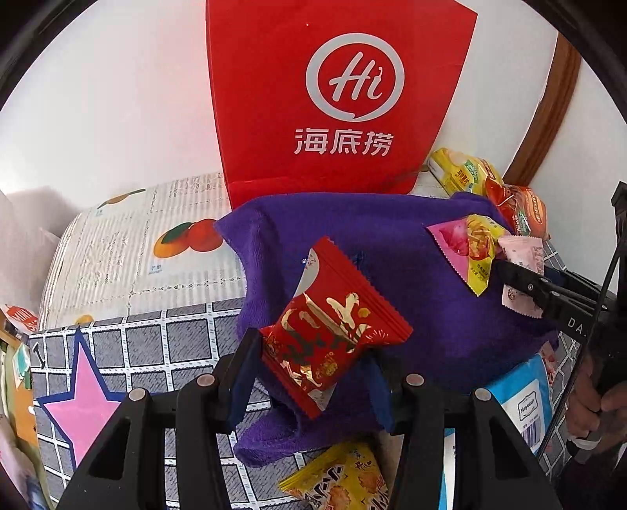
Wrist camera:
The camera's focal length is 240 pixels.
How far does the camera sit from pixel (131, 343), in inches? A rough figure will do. Its depth is about 6in.
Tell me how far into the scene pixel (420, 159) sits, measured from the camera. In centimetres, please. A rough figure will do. It's 23cm away.
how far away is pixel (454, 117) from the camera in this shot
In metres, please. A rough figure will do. That's 0.30m.
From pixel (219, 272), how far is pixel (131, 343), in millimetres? Straight line: 107mm.
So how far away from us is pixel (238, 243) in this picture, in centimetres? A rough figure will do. Depth: 20cm.
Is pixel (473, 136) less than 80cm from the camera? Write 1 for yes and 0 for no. 1
